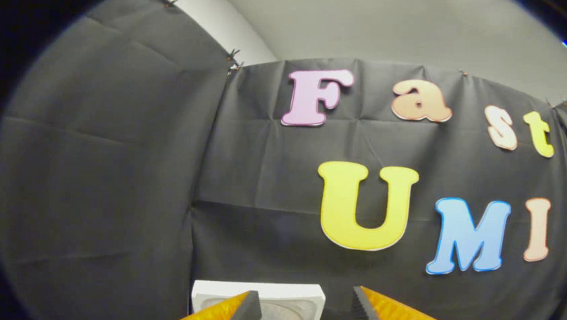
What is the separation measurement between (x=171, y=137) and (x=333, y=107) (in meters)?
0.677

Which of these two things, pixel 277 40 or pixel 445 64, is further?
pixel 277 40

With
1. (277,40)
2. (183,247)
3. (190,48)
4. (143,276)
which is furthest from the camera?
(277,40)

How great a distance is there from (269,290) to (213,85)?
109.4 cm

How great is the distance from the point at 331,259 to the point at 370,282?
0.536ft

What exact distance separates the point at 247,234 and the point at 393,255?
1.768ft

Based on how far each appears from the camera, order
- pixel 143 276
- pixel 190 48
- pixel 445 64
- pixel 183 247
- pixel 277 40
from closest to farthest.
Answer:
pixel 143 276 < pixel 183 247 < pixel 190 48 < pixel 445 64 < pixel 277 40

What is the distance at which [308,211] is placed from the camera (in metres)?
0.718

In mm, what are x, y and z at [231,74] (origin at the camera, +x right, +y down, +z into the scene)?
(-309, -575, 1153)

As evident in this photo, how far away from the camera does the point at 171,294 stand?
2.024ft

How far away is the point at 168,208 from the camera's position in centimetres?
73.9

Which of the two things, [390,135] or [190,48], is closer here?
[390,135]

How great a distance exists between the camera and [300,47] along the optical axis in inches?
94.23

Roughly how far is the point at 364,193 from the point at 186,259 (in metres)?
0.782

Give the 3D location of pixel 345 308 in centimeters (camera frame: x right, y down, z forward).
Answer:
(20.3, 56.6, 53.8)

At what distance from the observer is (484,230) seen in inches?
18.01

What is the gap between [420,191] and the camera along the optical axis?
2.028ft

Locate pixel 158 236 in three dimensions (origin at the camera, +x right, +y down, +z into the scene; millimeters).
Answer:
(-484, 296, 661)

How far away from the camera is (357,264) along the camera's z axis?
593 mm

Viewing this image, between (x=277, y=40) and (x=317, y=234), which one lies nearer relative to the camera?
(x=317, y=234)

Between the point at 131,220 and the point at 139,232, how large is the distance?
0.208 ft

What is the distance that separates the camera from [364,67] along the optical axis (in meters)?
0.890

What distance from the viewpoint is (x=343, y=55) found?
2.339 m
